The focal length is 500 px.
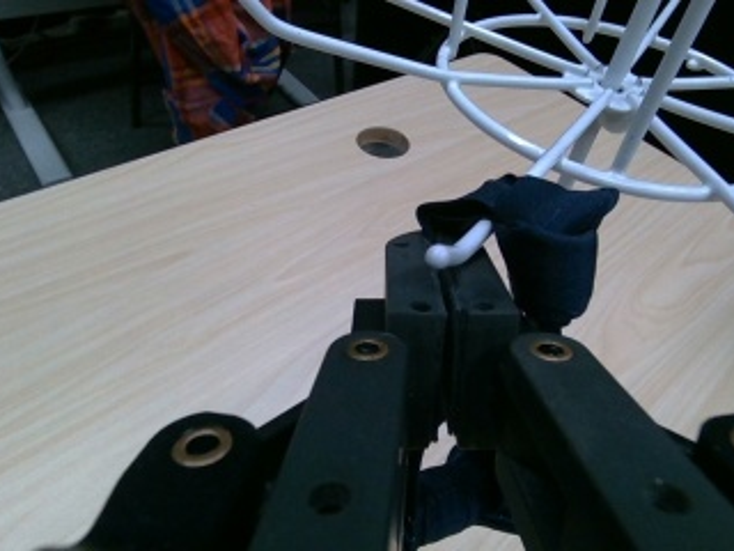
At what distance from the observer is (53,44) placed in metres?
1.803

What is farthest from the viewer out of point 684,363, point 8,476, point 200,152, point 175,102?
point 175,102

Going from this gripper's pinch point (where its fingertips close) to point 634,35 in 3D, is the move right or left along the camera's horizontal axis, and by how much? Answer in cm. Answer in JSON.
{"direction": "right", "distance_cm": 5.3}

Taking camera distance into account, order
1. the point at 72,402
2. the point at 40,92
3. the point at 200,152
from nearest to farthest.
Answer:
the point at 72,402 → the point at 200,152 → the point at 40,92

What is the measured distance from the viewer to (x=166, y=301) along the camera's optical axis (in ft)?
1.075

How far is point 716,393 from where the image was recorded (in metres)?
0.319

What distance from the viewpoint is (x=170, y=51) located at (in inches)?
37.01

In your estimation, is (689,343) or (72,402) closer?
(72,402)

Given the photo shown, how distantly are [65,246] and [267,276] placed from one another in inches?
5.41

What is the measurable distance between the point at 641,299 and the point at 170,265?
1.133 ft

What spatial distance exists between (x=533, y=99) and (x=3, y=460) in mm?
560

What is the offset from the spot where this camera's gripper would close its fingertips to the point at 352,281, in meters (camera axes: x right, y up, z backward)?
(-0.027, 0.003, -0.241)

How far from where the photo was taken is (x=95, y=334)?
0.307 meters

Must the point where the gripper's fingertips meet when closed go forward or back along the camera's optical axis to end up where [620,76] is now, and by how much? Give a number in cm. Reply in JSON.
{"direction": "forward", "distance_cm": 2.3}

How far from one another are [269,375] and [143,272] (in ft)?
0.387

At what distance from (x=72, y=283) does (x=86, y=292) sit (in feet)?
0.041

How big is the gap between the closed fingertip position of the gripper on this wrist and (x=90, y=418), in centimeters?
23.9

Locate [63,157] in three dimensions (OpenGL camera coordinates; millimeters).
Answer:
(-837, 326, -1420)

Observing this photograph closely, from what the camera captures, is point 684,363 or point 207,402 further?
point 684,363

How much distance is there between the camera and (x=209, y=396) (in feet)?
0.943

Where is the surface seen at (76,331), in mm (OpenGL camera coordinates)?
(-173, -34, -307)

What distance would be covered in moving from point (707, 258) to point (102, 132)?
1598 millimetres

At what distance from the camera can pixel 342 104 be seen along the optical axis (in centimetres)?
50.7

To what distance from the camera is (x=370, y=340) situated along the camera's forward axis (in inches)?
3.05

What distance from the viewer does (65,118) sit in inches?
60.74

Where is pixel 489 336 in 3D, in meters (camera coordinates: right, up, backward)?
(0.021, -0.010, -0.083)
